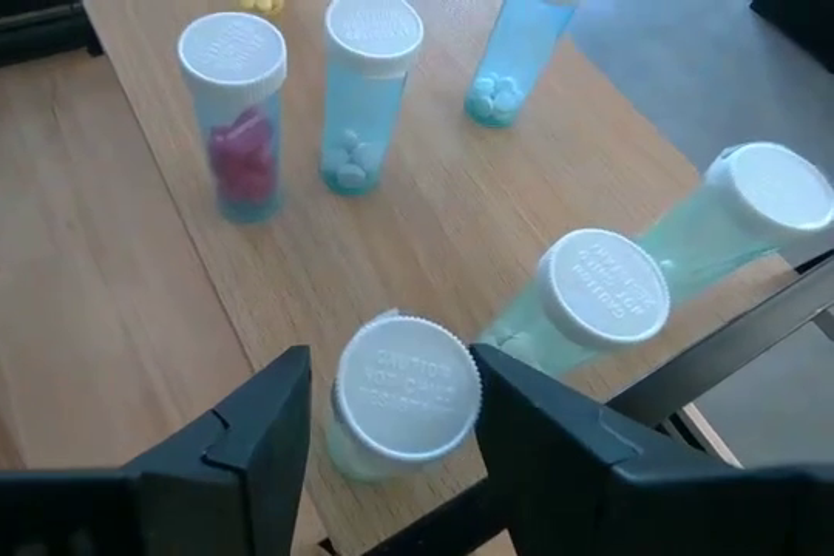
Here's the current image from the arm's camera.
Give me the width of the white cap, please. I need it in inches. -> 1.0
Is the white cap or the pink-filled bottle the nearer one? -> white cap
